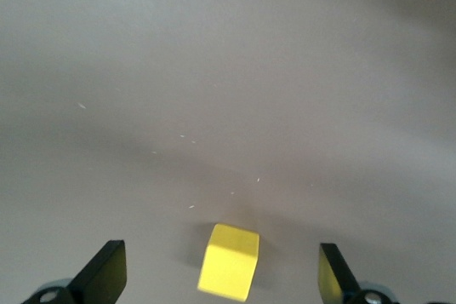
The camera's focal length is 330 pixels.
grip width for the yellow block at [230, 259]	48 mm
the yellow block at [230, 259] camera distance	310 mm
